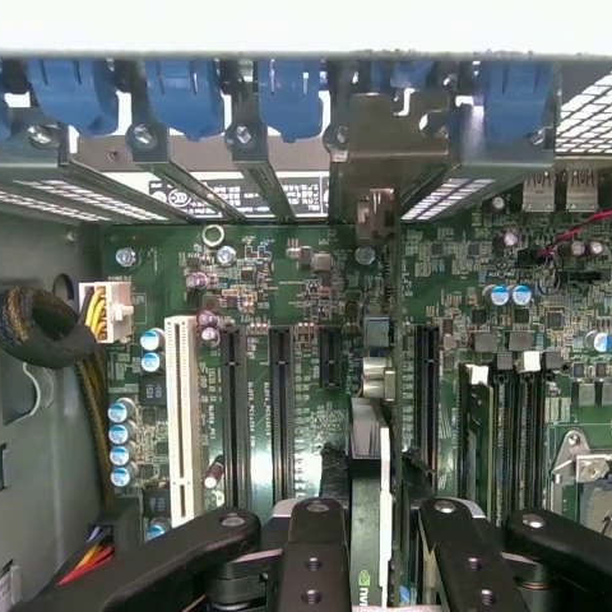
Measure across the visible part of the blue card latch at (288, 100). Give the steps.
Actual size ≈ 1.1 cm
Edges: (258, 100), (320, 100)
Apparent size = 320 - 258 = 62 px
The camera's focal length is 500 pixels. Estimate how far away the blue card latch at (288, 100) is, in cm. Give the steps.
Depth = focal length · actual size / apparent size = 500 · 1.1 / 62 = 8.9 cm
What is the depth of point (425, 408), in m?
0.216
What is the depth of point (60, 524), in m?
0.186
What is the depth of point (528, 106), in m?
0.093
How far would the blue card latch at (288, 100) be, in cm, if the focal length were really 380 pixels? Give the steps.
Depth = focal length · actual size / apparent size = 380 · 1.1 / 62 = 6.7 cm
